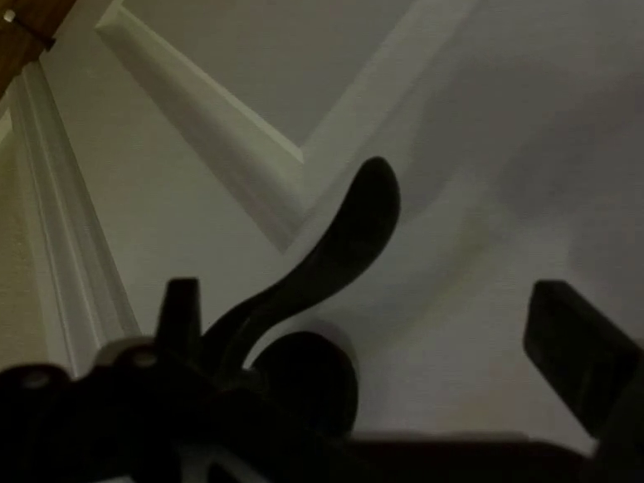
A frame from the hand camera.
Comparing the surface at x=49, y=9 and the surface at x=195, y=104, the more distant object is the surface at x=49, y=9.
The distance between the lens and the surface at x=2, y=217 is 0.692 m.
The camera is separated from the surface at x=87, y=285 by 0.435 m.
The distance from the camera to the surface at x=488, y=225 is 0.247 m.
